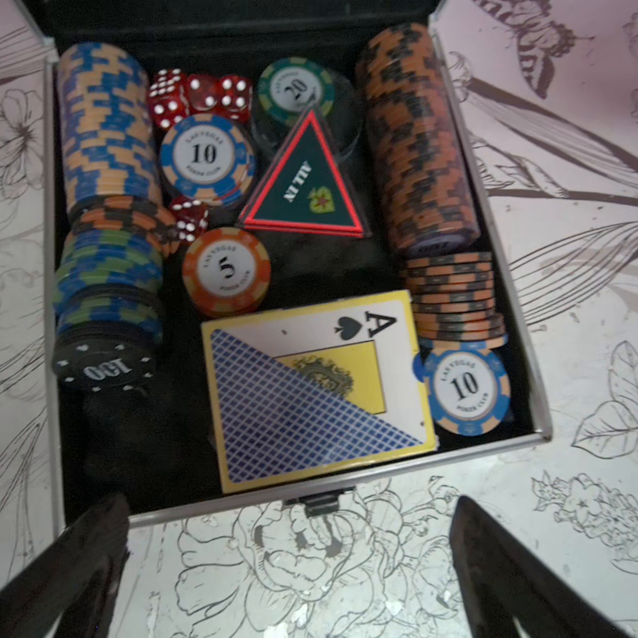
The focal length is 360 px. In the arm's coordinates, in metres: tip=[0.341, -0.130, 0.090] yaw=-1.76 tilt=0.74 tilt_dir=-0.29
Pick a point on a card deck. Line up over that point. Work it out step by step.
Card deck: at (317, 397)
Going straight down, the gripper lands at: (279, 482)
Error right in the image ≈ 0.015 m
Error up in the image ≈ 0.030 m
Image right, in the arm's axes = (cos(yaw), sin(yaw)) = (cos(-1.76), sin(-1.76)) = (-0.188, -0.982)
Image up, in the arm's axes = (-sin(yaw), cos(yaw)) = (0.982, -0.188)
Move = error right · image right + error up · image up = 0.015 · (-0.188, -0.982) + 0.030 · (0.982, -0.188) = (0.027, -0.020) m
Goal = tip + move = (0.341, -0.130) + (0.027, -0.020) = (0.368, -0.150) m
Length of the move = √(0.027² + (-0.020)²) = 0.034 m
Lined up already (within 0.02 m)? 0.034 ≥ 0.02, so no
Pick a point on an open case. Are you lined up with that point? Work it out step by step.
Open case: at (459, 455)
Going straight down, the gripper lands at: (279, 482)
Error right in the image ≈ 0.076 m
Error up in the image ≈ 0.008 m
Image right, in the arm's axes = (cos(yaw), sin(yaw)) = (cos(-1.76), sin(-1.76)) = (-0.188, -0.982)
Image up, in the arm's axes = (-sin(yaw), cos(yaw)) = (0.982, -0.188)
Move = error right · image right + error up · image up = 0.076 · (-0.188, -0.982) + 0.008 · (0.982, -0.188) = (-0.006, -0.076) m
Goal = tip + move = (0.341, -0.130) + (-0.006, -0.076) = (0.335, -0.206) m
Length of the move = √((-0.006)² + (-0.076)²) = 0.076 m
Lined up (within 0.02 m)? 0.076 ≥ 0.02, so no
